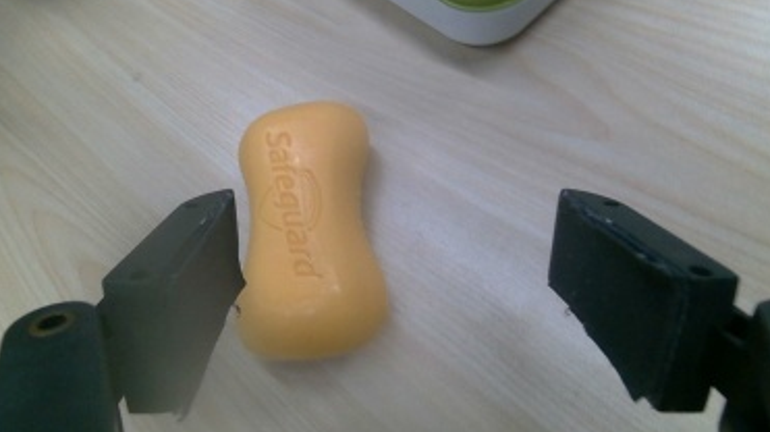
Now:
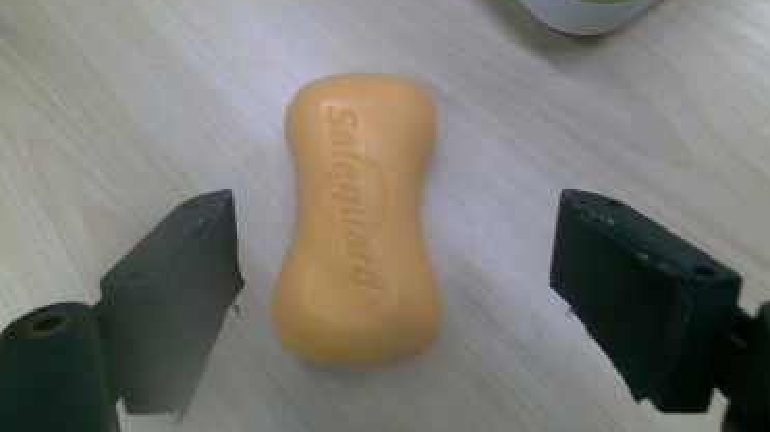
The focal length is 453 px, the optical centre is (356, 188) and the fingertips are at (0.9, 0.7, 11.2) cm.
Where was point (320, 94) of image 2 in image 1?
[262, 125]
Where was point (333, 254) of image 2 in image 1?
[277, 253]
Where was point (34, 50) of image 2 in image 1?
[37, 140]
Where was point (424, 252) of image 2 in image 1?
[372, 250]
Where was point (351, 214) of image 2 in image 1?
[291, 217]
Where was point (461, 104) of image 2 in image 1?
[396, 121]
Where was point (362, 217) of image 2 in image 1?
[300, 217]
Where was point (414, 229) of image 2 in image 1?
[353, 226]
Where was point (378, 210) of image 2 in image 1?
[314, 210]
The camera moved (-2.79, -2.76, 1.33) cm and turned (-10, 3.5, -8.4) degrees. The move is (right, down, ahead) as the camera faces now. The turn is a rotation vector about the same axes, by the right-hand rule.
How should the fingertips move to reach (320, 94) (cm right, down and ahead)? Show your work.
In image 1: (262, 125)
Lens distortion: small
With the camera's turn undone = (262, 125) rotated by (10, -3.5, 8.4) degrees = (245, 24)
Shift in x = 245 - 320 = -75 px
Pixels from centre = 245 - 356 = -111 px
Depth = (focal length * move right - pixels from centre * move ahead) / shift = (453 * (-2.79) - (-111) * 1.33) / (-75) = (-1263.87 - (-147.63)) / (-75) = -1116.24 / (-75) = 14.9 cm
Right of the camera = (x - centre x) * depth / focal length = (320 - 356) * 14.9 / 453 = -1.2 cm
Down from the camera = (y - centre y) * depth / focal length = (94 - 188) * 14.9 / 453 = -3.1 cm
From the fingertips = (right, down, depth) - fingertips = (-1.2, -3.1, 14.9) - (0.9, 0.7, 11.2) = (-2.1, -3.8, 3.7) cm
Is that point where the fingertips would close? no
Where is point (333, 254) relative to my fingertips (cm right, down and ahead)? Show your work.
In image 1: (277, 253)
Lens distortion: small
With the camera's turn undone = (277, 253) rotated by (10, -3.5, 8.4) degrees = (246, 160)
Shift in y = 160 - 254 = -94 px
Pixels from centre = 160 - 188 = -28 px
Depth = (focal length * move down - pixels from centre * move ahead) / shift = (453 * (-2.76) - (-28) * 1.33) / (-94) = (-1250.28 - (-37.24)) / (-94) = -1213.04 / (-94) = 12.9 cm
Right of the camera = (x - centre x) * depth / focal length = (333 - 356) * 12.9 / 453 = -0.7 cm
Down from the camera = (y - centre y) * depth / focal length = (254 - 188) * 12.9 / 453 = 1.9 cm
From the fingertips = (right, down, depth) - fingertips = (-0.7, 1.9, 12.9) - (0.9, 0.7, 11.2) = (-1.6, 1.2, 1.7) cm
Is that point where the fingertips would close? maybe
